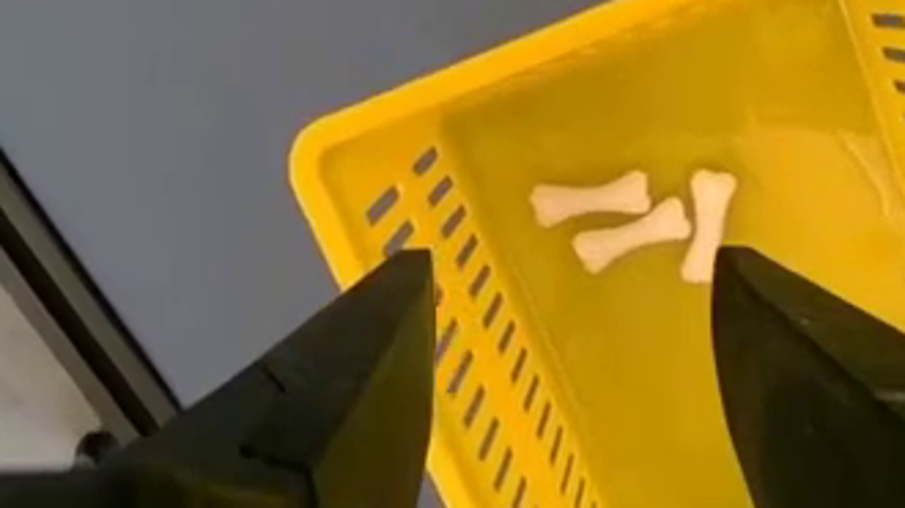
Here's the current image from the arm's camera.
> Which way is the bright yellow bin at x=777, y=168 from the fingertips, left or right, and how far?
Right 4.8 centimetres
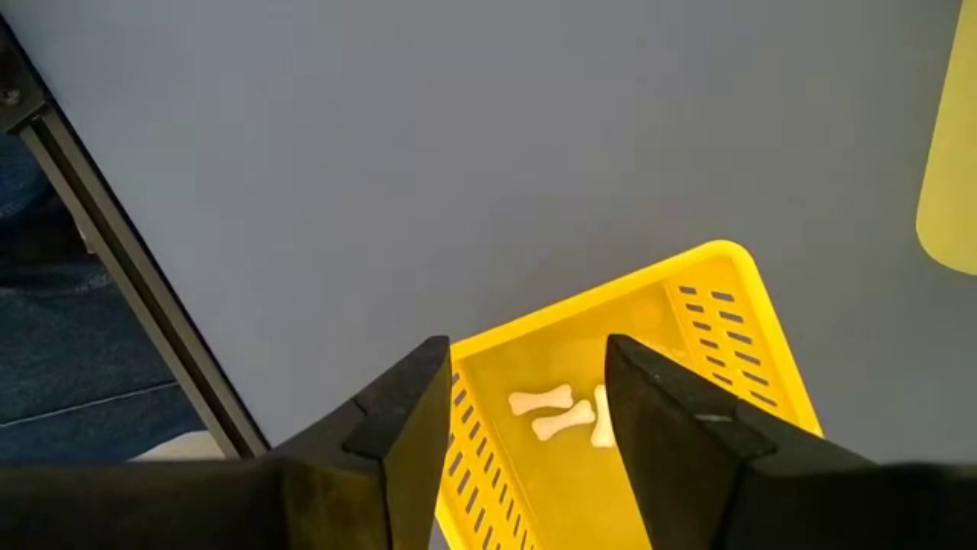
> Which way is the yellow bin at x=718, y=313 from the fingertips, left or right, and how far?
Right 6.5 centimetres
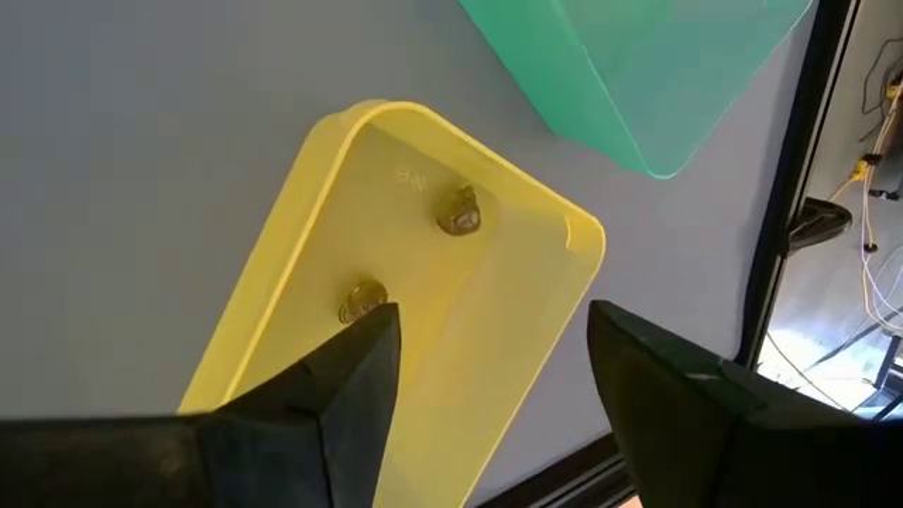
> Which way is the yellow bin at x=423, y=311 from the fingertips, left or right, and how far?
Left 2.4 centimetres
